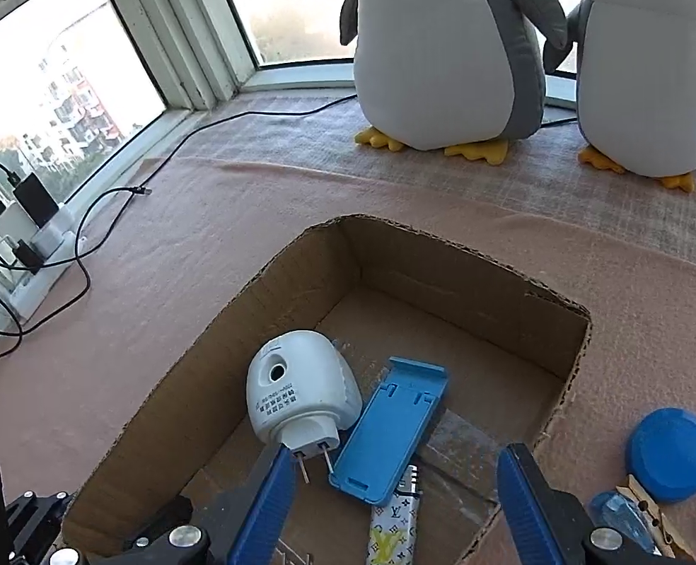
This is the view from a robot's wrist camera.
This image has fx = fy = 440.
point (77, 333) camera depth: 15.0 inches.
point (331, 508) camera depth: 8.0 inches.
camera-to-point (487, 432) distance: 8.0 inches.
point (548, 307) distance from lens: 7.1 inches.
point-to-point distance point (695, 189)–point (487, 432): 11.0 inches.
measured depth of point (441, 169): 14.4 inches.
